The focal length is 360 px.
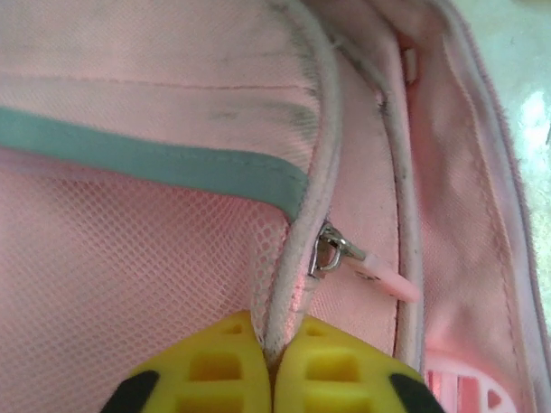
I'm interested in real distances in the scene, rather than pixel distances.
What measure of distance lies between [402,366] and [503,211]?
0.063m

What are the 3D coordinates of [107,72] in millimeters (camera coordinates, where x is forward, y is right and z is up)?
(98, -47, 38)

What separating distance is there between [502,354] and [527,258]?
30mm

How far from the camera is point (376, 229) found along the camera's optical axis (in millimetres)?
108

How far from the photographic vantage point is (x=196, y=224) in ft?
0.308

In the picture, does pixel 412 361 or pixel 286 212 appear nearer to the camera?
pixel 286 212

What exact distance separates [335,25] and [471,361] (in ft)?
0.390

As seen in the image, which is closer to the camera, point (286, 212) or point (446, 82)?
point (286, 212)

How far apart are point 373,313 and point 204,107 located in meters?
0.074

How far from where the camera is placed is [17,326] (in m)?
0.097

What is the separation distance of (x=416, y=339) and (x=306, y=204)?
2.26 inches

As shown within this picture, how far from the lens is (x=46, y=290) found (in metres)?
0.098

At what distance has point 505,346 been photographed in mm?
105

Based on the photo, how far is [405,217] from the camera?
0.109 metres

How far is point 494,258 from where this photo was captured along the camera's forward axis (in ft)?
0.346

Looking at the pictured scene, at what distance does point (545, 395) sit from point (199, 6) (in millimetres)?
146

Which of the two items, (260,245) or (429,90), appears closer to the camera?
(260,245)

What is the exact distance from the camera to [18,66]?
102 mm

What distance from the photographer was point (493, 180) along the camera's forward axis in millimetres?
104

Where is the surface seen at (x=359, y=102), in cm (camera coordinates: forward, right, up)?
(11.5, 2.7, 3.4)

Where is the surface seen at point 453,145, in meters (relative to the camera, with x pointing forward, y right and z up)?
(0.110, 0.055, 0.019)
